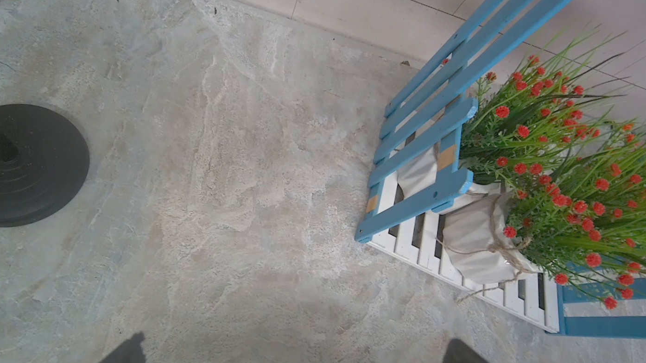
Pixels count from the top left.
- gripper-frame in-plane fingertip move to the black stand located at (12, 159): left 10.2 inches, then down 1.3 inches
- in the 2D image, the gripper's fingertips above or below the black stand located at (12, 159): below
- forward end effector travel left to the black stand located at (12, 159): 7.6 inches
